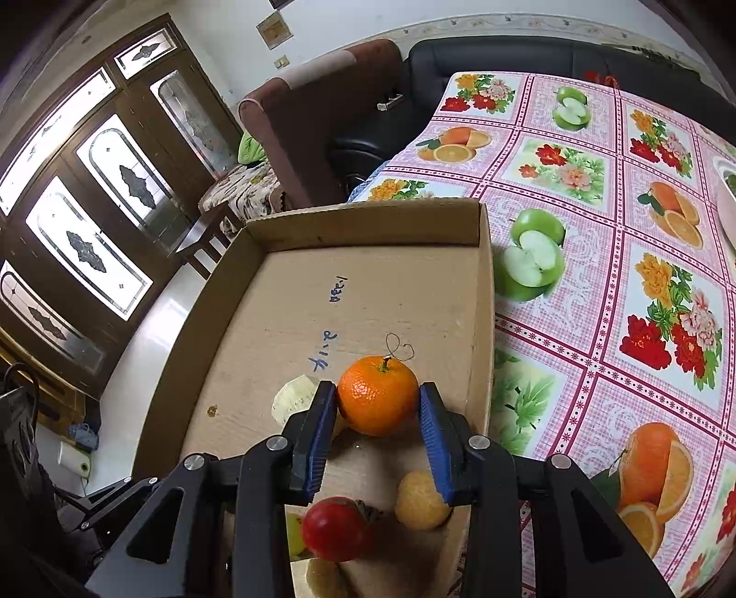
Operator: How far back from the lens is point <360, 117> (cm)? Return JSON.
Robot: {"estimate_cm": 112.8}
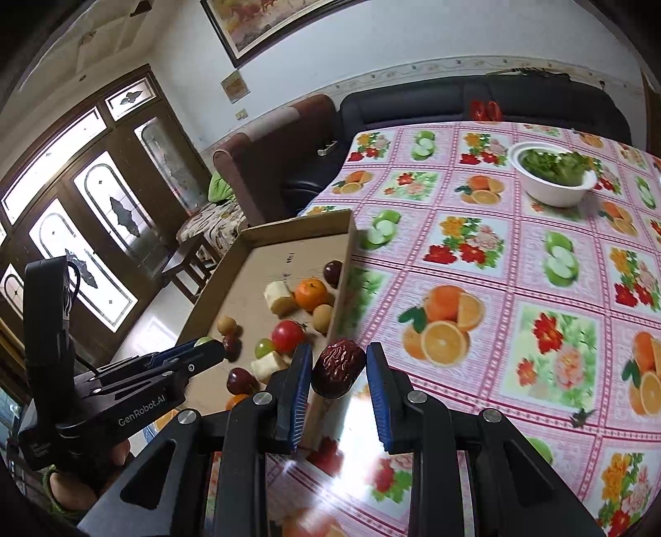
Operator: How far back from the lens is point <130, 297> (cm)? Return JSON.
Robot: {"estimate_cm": 223.7}
